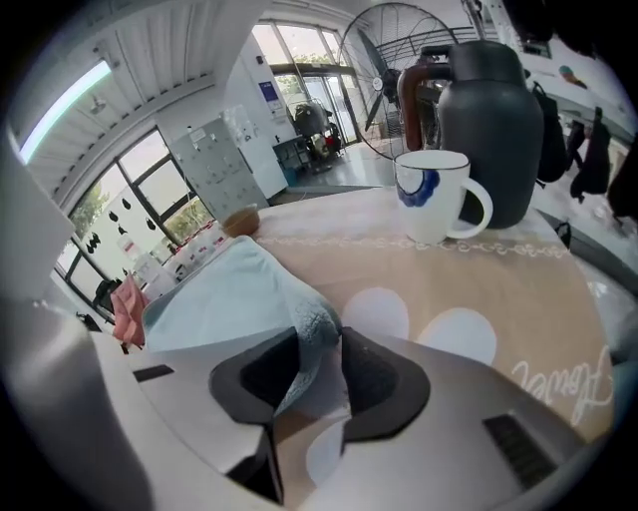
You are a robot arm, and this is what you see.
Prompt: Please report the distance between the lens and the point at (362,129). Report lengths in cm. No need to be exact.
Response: 380 cm.

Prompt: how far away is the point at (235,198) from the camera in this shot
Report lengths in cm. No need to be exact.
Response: 219 cm.

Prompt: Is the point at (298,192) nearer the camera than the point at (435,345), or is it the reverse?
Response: The point at (435,345).

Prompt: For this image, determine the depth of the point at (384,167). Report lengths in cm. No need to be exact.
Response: 180 cm.

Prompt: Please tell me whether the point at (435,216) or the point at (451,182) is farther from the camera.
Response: The point at (435,216).

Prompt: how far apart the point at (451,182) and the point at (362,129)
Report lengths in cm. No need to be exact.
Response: 541 cm.

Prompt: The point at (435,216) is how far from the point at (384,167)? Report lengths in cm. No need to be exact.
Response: 215 cm.

